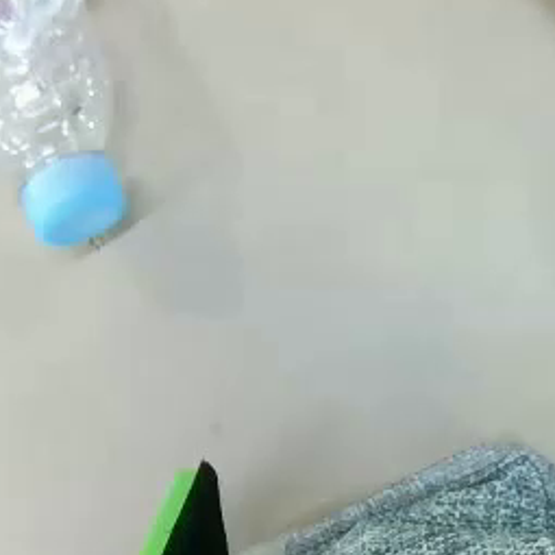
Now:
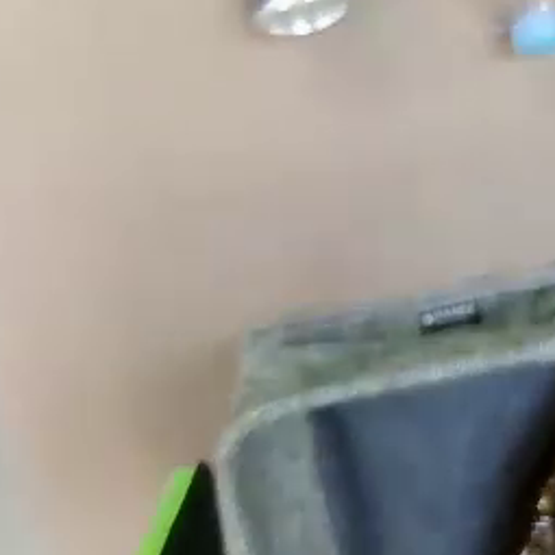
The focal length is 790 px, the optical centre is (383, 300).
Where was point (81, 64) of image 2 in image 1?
out of view
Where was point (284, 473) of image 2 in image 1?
out of view
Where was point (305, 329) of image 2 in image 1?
out of view
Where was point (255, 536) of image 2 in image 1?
out of view
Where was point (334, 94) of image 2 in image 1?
out of view
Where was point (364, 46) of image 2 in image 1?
out of view
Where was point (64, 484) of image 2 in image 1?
out of view
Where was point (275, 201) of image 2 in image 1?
out of view
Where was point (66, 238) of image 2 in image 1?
out of view
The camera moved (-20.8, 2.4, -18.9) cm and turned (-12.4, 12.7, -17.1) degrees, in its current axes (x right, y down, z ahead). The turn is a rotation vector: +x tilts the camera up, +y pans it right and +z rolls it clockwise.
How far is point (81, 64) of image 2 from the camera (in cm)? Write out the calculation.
Same point in image 1: out of view, so can't triangulate
Estimated depth ~ 39.7 cm
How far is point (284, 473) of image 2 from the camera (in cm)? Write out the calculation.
Same point in image 1: out of view, so can't triangulate
Estimated depth ~ 40.5 cm
